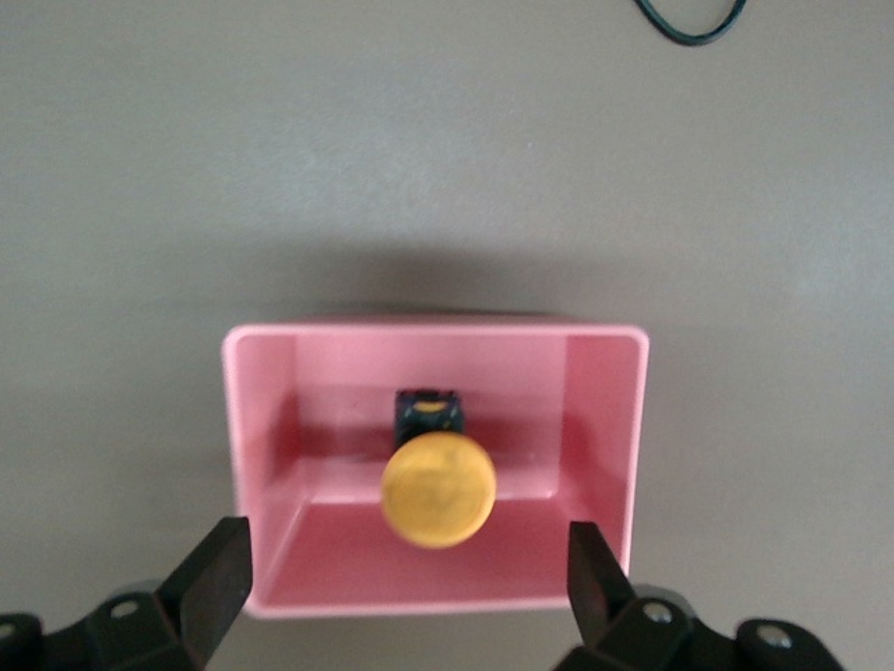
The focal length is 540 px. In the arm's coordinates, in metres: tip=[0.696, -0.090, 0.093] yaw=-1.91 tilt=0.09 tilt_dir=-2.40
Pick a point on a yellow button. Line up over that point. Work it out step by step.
Yellow button: at (439, 481)
Where the gripper would land: (413, 511)
Error right in the image ~ 0.008 m
Error up in the image ~ 0.009 m
Image right, in the arm's axes = (cos(yaw), sin(yaw)) = (cos(-1.91), sin(-1.91)) = (-0.333, -0.943)
Image up, in the arm's axes = (-sin(yaw), cos(yaw)) = (0.943, -0.333)
Move = error right * image right + error up * image up = 0.008 * (-0.333, -0.943) + 0.009 * (0.943, -0.333) = (0.006, -0.011) m
New position = tip + move = (0.696, -0.090) + (0.006, -0.011) = (0.702, -0.101) m
Length of the move = sqrt(0.006**2 + (-0.011)**2) = 0.013 m
Lined up before moving (within 0.02 m)? 0.013 < 0.02, so yes
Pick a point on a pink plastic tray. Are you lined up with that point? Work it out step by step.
Pink plastic tray: at (551, 390)
Where the gripper would land: (413, 511)
Error right in the image ~ 0.068 m
Error up in the image ~ 0.018 m
Image right, in the arm's axes = (cos(yaw), sin(yaw)) = (cos(-1.91), sin(-1.91)) = (-0.333, -0.943)
Image up, in the arm's axes = (-sin(yaw), cos(yaw)) = (0.943, -0.333)
Move = error right * image right + error up * image up = 0.068 * (-0.333, -0.943) + 0.018 * (0.943, -0.333) = (-0.006, -0.070) m
New position = tip + move = (0.696, -0.090) + (-0.006, -0.070) = (0.690, -0.160) m
Length of the move = sqrt((-0.006)**2 + (-0.070)**2) = 0.070 m
Lined up (within 0.02 m)? 0.070 >= 0.02, so no
